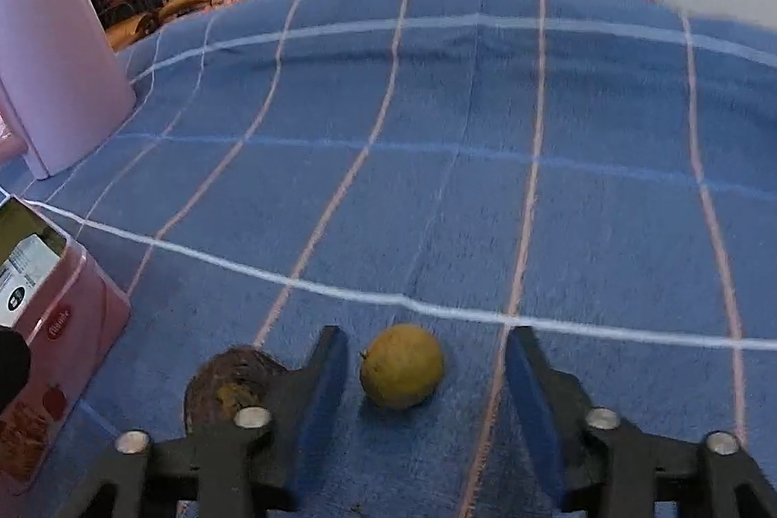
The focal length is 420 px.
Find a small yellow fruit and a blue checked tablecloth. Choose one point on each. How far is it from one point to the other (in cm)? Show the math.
Small yellow fruit: at (403, 366), depth ≈ 11.8 cm
Blue checked tablecloth: at (556, 201), depth ≈ 18.2 cm
Difference across the image ≈ 8.3 cm
Depth difference = 18.2 − 11.8 = 6.4 cm
Distance = √(difference across the image² + depth difference²) = √(8.3² + 6.4²) = 10.5 cm
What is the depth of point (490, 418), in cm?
12.2
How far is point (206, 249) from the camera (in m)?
0.186
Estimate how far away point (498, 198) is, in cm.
18.6
